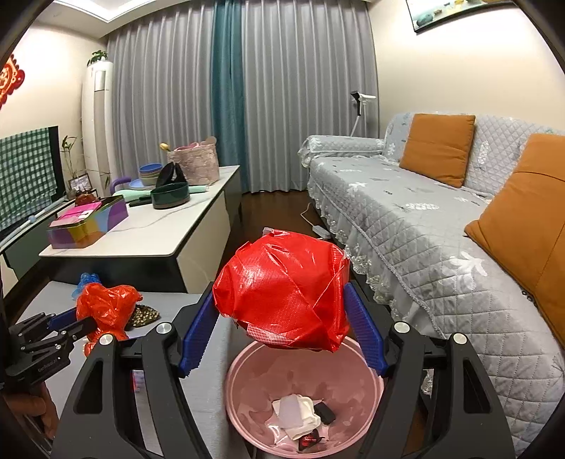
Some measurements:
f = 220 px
The spot at 241,220 vs the spot at 440,333, which is nearer the lens? the spot at 440,333
From this vantage point, how far off is the spot at 441,281 in cm? 33.2 centimeters
How much farther off is the spot at 195,208 than the spot at 300,327 in cm? 54.0 centimeters
The spot at 300,327 and the spot at 206,284: distance in cm? 56.2 centimeters
Estimate the camera's range to the spot at 206,284. (in cm) 59.8 centimeters
How far apart are the spot at 310,126 and the spot at 195,208 in real space, point to point in cm? 179.6 centimeters
How far would I have to move to get from the spot at 241,220 to the spot at 440,333 in a straight line in cm? 146.9 centimeters
